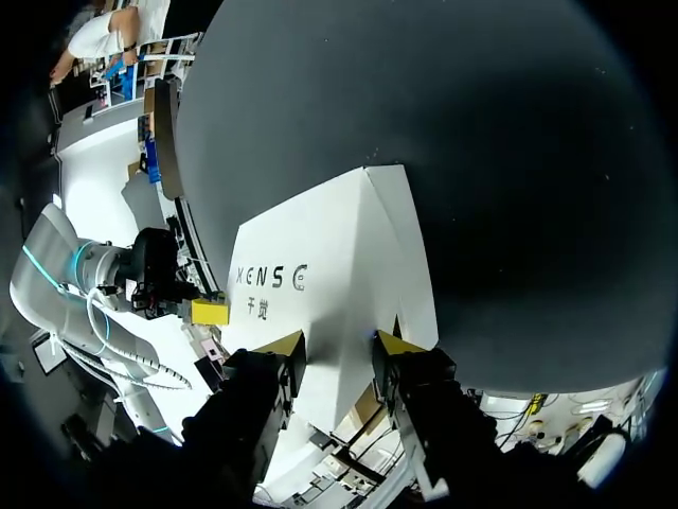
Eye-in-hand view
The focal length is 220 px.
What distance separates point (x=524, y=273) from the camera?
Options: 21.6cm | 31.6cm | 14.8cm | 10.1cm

10.1cm

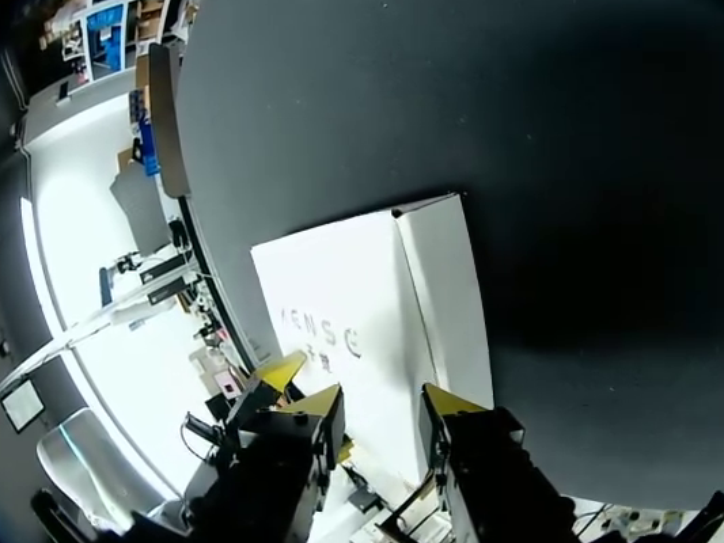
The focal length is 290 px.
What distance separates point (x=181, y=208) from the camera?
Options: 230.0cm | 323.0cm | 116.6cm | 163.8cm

116.6cm

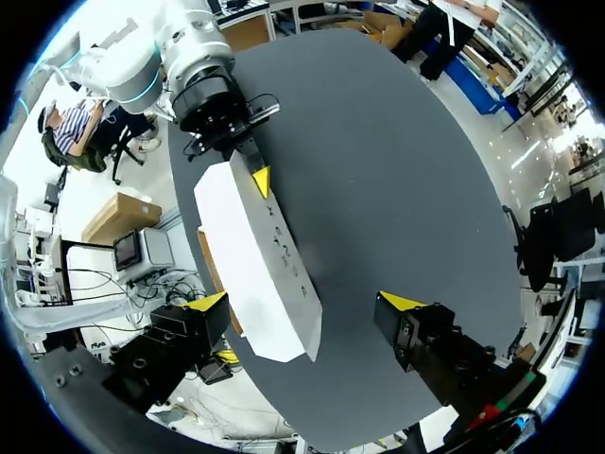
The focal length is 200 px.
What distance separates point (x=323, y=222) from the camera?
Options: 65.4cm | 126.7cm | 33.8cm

33.8cm

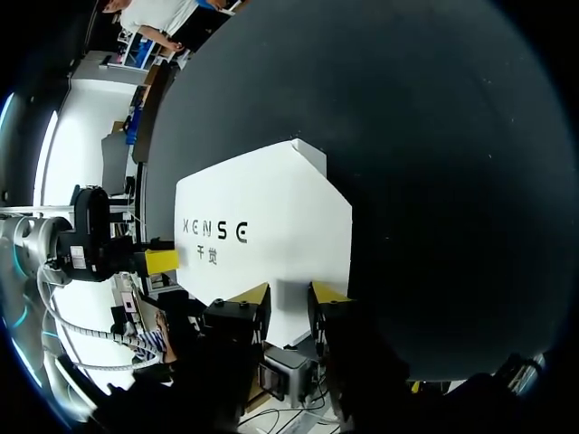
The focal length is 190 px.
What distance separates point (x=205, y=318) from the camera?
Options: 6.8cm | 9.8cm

6.8cm

